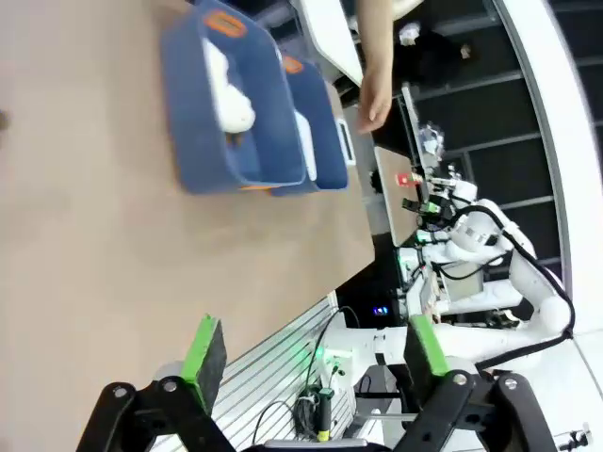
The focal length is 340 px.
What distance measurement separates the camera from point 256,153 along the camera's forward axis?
0.580 meters

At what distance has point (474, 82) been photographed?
4.178m

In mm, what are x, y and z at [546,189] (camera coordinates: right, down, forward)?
(3372, -568, 3818)

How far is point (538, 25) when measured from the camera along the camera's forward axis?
3292 millimetres

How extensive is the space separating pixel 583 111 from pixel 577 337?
2.968 m

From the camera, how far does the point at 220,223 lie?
0.487m

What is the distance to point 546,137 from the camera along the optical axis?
3615 millimetres

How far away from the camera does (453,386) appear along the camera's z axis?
0.087m

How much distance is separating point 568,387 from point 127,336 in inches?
163.15

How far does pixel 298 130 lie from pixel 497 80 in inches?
191.59

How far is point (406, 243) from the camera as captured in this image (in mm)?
2170

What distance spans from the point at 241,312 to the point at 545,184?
15.898 ft

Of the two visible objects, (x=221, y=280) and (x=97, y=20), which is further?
(x=221, y=280)

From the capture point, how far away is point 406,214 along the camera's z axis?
91.75 inches

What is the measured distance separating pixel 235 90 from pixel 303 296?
39.7 cm

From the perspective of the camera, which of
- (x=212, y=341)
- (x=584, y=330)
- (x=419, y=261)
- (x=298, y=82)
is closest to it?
(x=212, y=341)

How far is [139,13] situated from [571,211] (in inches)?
189.35

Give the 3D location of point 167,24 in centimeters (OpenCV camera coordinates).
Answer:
(-20.6, -31.9, 43.0)

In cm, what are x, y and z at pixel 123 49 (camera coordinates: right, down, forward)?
(-23.0, -23.6, 35.8)

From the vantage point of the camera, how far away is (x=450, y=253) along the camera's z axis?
75.47 inches

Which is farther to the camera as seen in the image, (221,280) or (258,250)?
(258,250)

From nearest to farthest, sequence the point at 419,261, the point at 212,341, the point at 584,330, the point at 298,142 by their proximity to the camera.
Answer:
the point at 212,341
the point at 298,142
the point at 419,261
the point at 584,330
